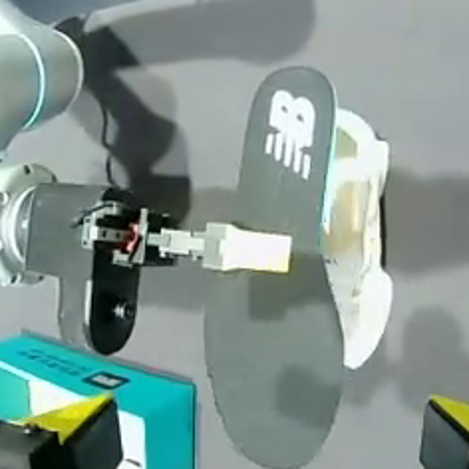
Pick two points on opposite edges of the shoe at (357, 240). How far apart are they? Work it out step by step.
Real span ≈ 28.0 cm
Edges: (354, 113), (361, 364)
Span in the image = √((361 − 354)² + (364 − 113)²) = 251 px
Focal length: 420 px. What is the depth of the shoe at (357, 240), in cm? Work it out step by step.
Distance from the camera = focal length × real span ÷ span in the image = 420 × 28.0 ÷ 251 = 46.9 cm
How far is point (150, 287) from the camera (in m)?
0.590
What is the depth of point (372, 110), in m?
0.510
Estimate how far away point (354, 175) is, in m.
0.431
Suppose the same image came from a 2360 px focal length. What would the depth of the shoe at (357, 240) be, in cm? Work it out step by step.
Distance from the camera = focal length × real span ÷ span in the image = 2360 × 28.0 ÷ 251 = 263.3 cm
